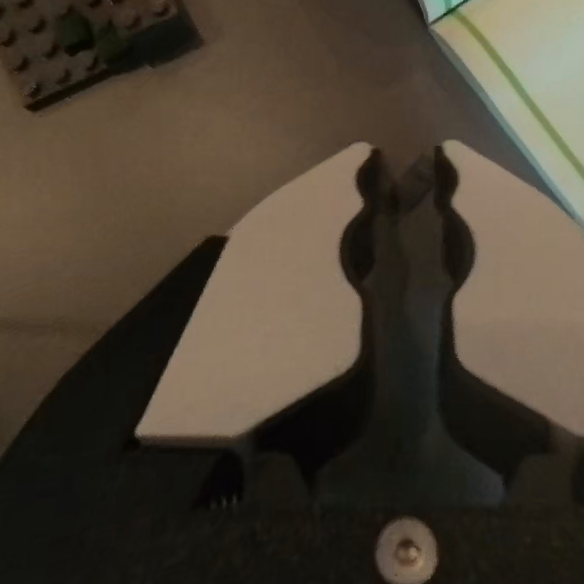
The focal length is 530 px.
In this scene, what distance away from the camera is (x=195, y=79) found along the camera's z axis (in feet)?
0.48

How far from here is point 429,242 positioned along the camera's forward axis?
14.1cm

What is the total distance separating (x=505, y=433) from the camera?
6.9 cm

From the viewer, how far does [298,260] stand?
92 mm

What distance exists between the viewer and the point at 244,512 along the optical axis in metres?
0.06

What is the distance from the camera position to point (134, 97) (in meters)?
0.15

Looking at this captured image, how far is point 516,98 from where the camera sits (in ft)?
0.43

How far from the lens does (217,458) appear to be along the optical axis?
0.07 m

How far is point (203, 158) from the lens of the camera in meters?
0.15
